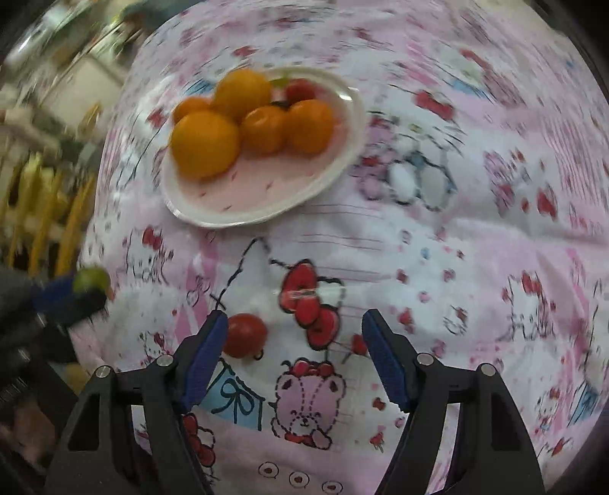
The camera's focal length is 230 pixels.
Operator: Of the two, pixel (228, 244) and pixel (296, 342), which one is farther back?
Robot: pixel (228, 244)
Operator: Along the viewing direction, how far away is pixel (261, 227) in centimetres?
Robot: 17.5
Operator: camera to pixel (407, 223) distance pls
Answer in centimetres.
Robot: 15.0
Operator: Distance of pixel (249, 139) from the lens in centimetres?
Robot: 18.0
